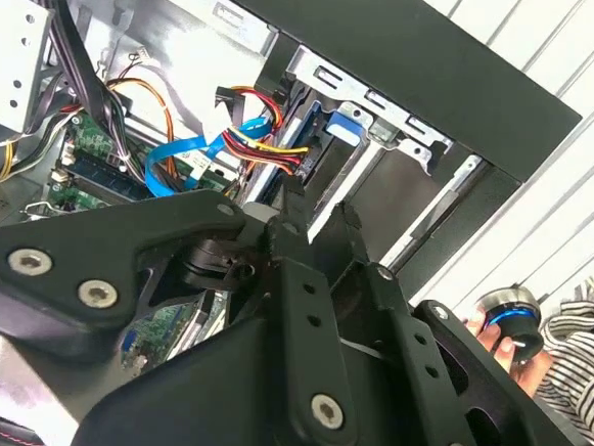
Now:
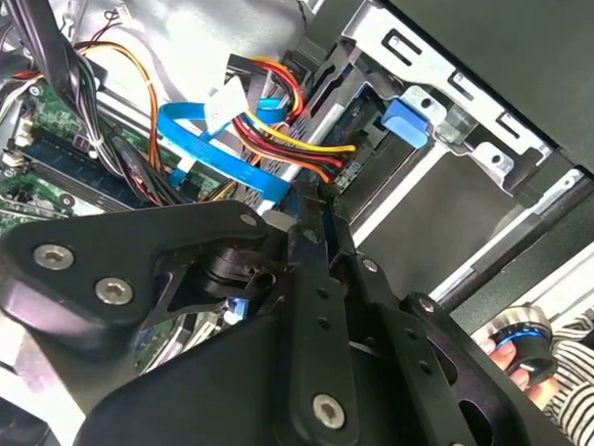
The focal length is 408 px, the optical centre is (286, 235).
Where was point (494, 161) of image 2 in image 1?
[416, 152]
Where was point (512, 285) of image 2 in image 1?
[441, 248]
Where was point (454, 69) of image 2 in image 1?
[368, 89]
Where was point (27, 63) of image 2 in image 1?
[70, 100]
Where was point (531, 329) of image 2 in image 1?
[519, 309]
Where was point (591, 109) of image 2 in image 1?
[470, 111]
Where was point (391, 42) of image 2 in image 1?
[320, 74]
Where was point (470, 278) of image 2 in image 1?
[411, 244]
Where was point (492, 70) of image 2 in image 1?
[391, 88]
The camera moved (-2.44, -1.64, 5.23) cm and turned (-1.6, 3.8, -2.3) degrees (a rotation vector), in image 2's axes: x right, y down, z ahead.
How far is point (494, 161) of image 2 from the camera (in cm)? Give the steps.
Match in image 1: (416, 152)
Lens distortion: small
Without the rotation = (416, 152) rotated by (1.6, -3.8, 2.3) degrees = (391, 146)
Disparity in x = 391 - 494 = -103 px
Pixels from centre = 391 - 286 = 105 px
Depth = (focal length * move right - pixels from centre * move ahead) / disparity = (408 * (-2.44) - 105 * 5.23) / (-103) = (-995.52 - 549.15) / (-103) = -1544.67 / (-103) = 15.0 cm
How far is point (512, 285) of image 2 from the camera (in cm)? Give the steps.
Match in image 1: (441, 248)
Lens distortion: small
Without the rotation = (441, 248) rotated by (1.6, -3.8, 2.3) degrees = (410, 242)
Disparity in x = 410 - 512 = -102 px
Pixels from centre = 410 - 286 = 124 px
Depth = (focal length * move right - pixels from centre * move ahead) / disparity = (408 * (-2.44) - 124 * 5.23) / (-102) = (-995.52 - 648.52) / (-102) = -1644.04 / (-102) = 16.1 cm
